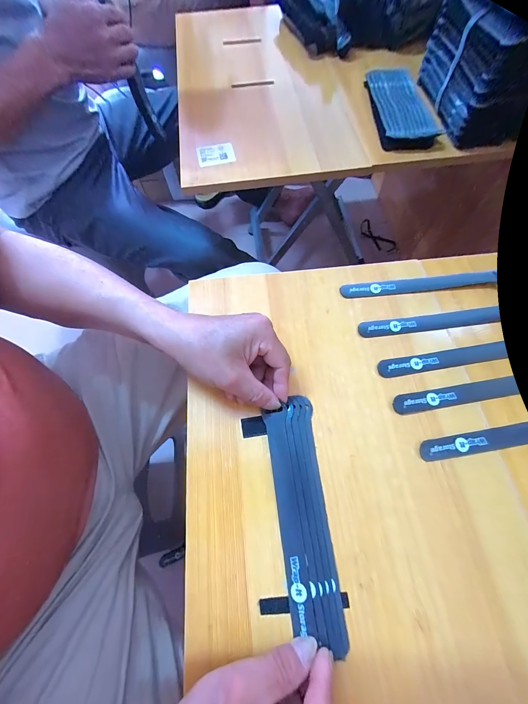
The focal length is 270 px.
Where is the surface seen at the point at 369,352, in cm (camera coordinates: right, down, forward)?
(11.9, 0.1, 31.1)

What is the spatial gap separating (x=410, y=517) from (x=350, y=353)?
163 mm

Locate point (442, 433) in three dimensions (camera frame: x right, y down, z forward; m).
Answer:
(0.178, 0.081, 0.273)

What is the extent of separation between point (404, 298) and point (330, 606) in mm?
318

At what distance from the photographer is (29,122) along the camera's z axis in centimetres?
48.5

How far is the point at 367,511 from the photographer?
0.246 metres

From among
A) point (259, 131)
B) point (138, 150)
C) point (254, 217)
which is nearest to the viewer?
point (259, 131)

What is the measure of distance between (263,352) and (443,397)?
0.196 meters

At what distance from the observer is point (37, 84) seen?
465 mm

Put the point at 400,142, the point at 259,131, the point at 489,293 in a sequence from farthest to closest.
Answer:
the point at 259,131
the point at 400,142
the point at 489,293

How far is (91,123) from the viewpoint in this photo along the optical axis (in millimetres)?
561

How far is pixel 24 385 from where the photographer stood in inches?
10.35

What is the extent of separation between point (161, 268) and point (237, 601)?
53.1 cm

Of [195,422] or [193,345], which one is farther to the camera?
[195,422]

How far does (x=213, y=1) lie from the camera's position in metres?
0.879

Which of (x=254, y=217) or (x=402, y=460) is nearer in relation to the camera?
(x=402, y=460)

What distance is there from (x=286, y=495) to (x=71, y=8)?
0.749m

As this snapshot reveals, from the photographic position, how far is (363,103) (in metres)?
0.651

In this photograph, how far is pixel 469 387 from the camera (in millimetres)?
288

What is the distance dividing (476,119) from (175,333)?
1.771ft

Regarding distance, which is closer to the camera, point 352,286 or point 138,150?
point 352,286

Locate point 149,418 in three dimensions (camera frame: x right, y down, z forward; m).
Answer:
(-0.166, 0.096, 0.399)

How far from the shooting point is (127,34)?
465 millimetres
